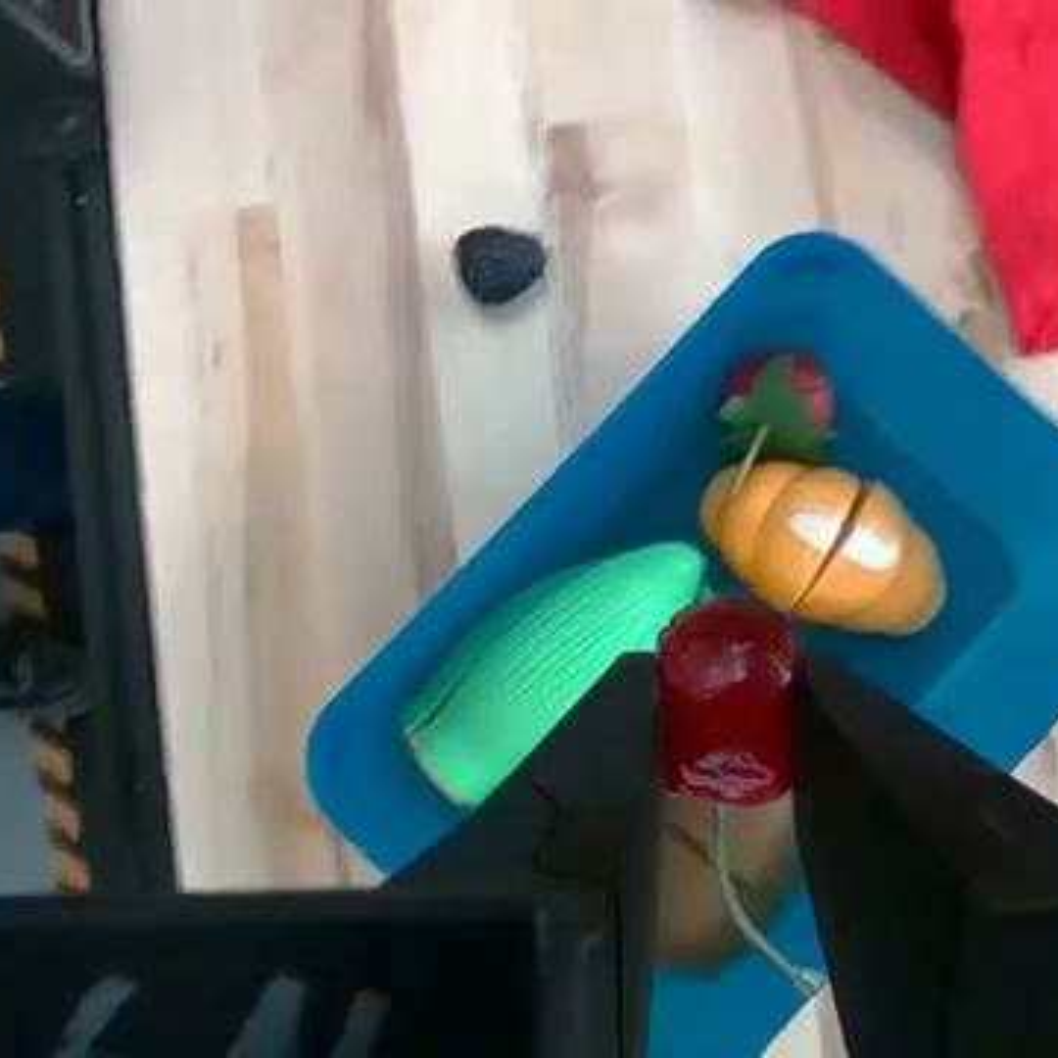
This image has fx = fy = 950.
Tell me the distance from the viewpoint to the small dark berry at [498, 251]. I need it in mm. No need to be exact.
around 279 mm
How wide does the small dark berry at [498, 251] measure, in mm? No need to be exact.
around 26 mm
